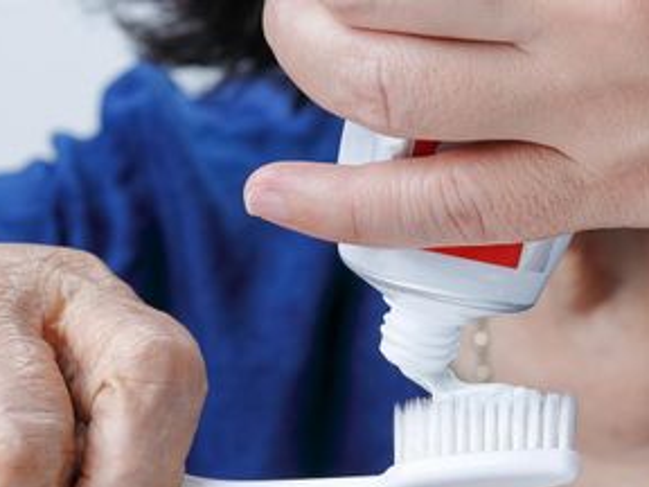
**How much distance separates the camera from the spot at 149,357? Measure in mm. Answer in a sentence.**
The spot at 149,357 appears at a camera distance of 420 millimetres.

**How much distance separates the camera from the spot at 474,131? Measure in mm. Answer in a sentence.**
The spot at 474,131 appears at a camera distance of 408 millimetres.

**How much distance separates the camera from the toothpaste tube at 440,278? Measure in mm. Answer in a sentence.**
The toothpaste tube at 440,278 appears at a camera distance of 417 millimetres.

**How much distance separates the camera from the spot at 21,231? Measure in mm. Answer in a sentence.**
The spot at 21,231 appears at a camera distance of 602 millimetres.

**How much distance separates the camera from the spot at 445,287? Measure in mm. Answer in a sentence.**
The spot at 445,287 appears at a camera distance of 416 millimetres.

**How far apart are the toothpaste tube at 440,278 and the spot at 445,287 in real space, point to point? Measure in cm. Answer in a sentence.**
Going straight from the toothpaste tube at 440,278 to the spot at 445,287 covers 0.2 centimetres.

